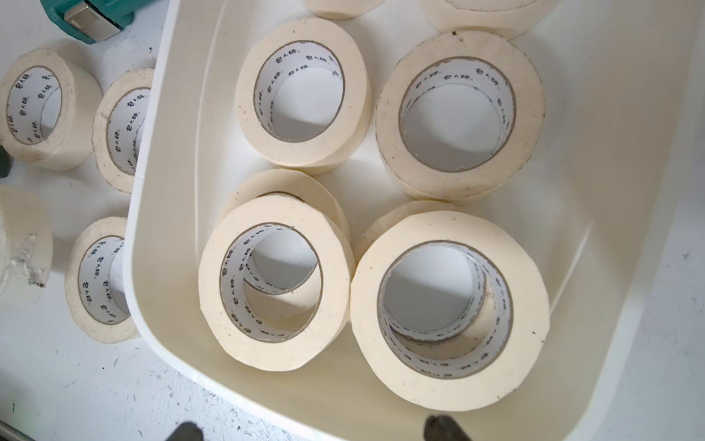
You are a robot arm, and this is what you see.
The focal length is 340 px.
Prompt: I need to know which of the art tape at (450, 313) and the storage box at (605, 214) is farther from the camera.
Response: The more distant is the art tape.

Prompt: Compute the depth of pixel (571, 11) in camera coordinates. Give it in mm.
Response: The depth is 306 mm.

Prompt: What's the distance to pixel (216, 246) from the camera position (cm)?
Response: It's 24.6 cm away.

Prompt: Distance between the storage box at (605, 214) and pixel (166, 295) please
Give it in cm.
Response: Approximately 31.2 cm.

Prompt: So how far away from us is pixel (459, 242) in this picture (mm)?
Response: Depth: 227 mm.

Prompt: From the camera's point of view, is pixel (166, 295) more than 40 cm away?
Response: no

